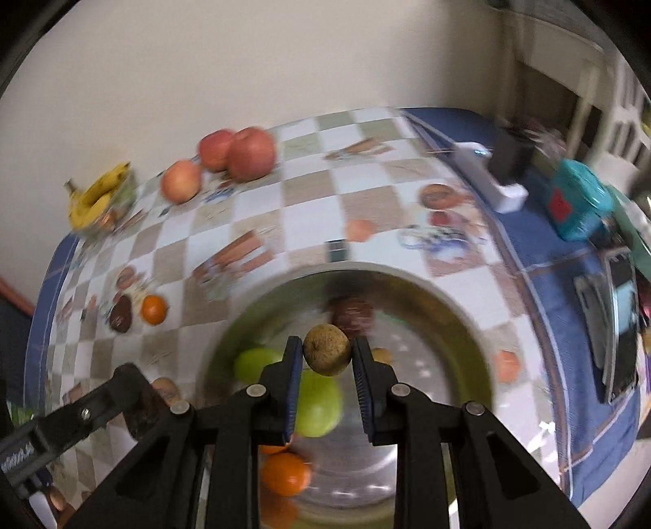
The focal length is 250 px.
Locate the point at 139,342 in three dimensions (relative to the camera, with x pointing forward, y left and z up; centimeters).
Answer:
(23.8, 22.6, -7.6)

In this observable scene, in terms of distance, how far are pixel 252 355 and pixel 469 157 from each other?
1.108 ft

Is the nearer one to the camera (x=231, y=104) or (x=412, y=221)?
(x=412, y=221)

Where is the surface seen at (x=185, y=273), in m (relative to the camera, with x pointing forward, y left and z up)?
(0.270, 0.169, 0.007)

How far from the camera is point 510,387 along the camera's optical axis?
156 millimetres

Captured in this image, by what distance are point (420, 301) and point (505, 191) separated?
0.615 ft

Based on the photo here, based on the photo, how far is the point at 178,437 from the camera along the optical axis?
0.173 feet

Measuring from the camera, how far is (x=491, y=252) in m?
0.22

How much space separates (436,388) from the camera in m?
0.17

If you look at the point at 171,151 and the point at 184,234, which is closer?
the point at 184,234

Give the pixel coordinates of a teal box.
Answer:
(577, 207)

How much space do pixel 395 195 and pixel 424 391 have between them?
205mm

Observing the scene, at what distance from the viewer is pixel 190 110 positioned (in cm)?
33.9

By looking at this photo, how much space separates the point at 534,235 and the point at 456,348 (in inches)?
7.40

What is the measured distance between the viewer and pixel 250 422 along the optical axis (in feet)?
0.21

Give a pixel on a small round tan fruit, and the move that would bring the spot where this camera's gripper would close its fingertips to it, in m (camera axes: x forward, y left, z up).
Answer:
[327,352], offset (-0.012, 0.000, 0.002)

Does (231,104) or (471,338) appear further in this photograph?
(231,104)

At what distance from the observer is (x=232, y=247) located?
271mm

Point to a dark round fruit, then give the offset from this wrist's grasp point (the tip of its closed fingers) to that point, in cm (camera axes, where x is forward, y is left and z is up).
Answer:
(354, 315), offset (5.7, -2.1, 1.0)

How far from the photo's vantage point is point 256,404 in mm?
73
